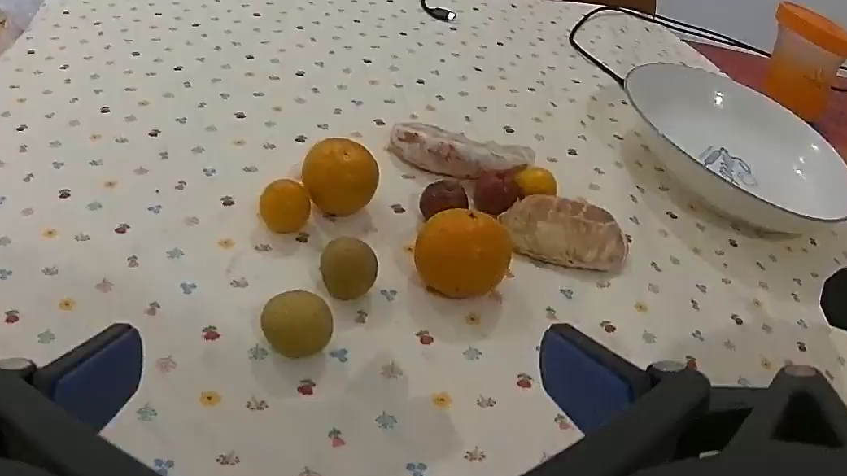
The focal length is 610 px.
Which of the two, the big orange at 461,250 or the orange-lidded jar at 814,47, is further from the camera? Between the orange-lidded jar at 814,47 and the big orange at 461,250, the one that lies farther from the camera is the orange-lidded jar.
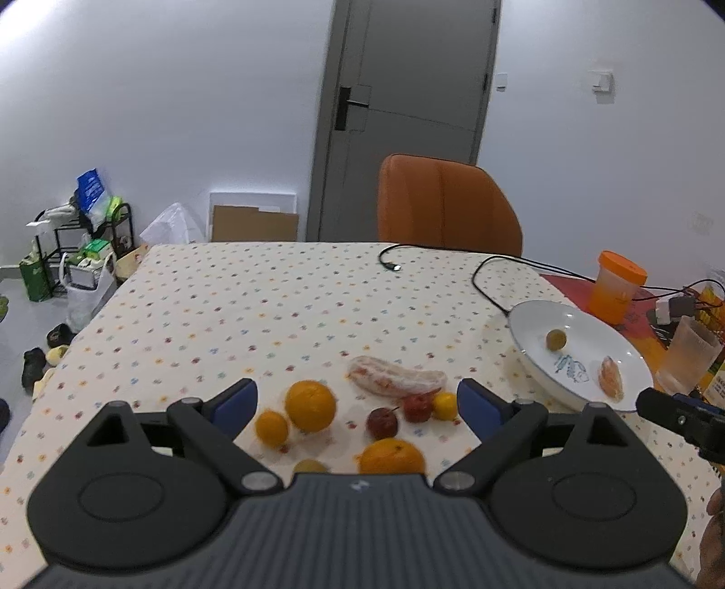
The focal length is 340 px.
Which of the two, the orange-lidded jar at 620,277 or the white plate at 567,373, is further from the camera? Between the white plate at 567,373 and the orange-lidded jar at 620,277, the one that lies farther from the camera is the orange-lidded jar.
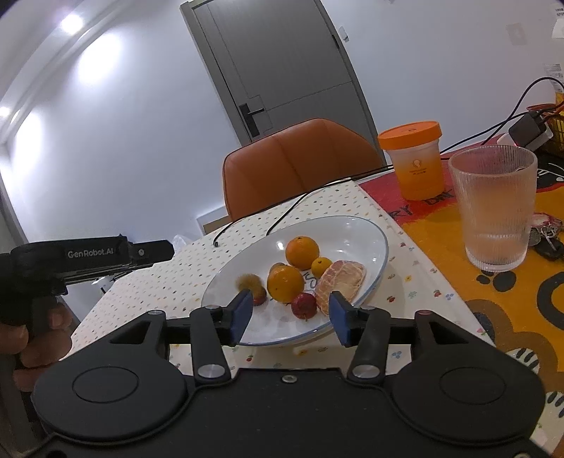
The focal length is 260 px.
Which of the two, the orange-lidded cup at 412,145 or the red fruit at 304,305, is further from the camera? Between the red fruit at 304,305 and the orange-lidded cup at 412,145, the one that lies farther from the camera is the orange-lidded cup.
